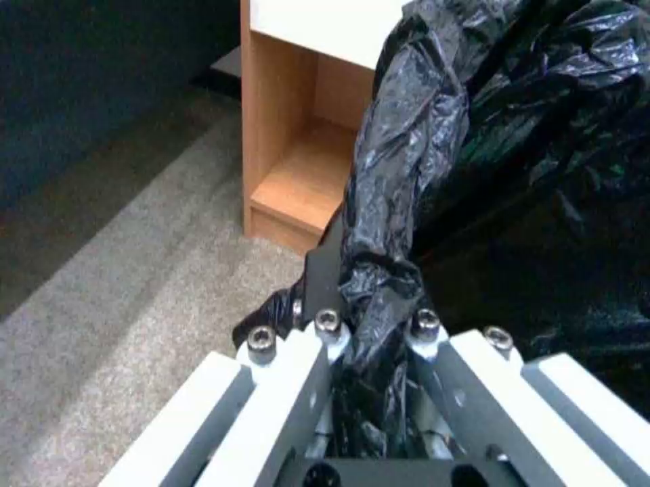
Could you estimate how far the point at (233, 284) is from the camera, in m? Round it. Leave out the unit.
0.55
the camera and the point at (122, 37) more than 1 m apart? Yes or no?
No.
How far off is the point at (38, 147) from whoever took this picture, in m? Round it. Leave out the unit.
0.34
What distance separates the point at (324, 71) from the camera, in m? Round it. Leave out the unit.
0.74
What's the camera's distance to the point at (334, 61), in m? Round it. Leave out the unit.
0.72
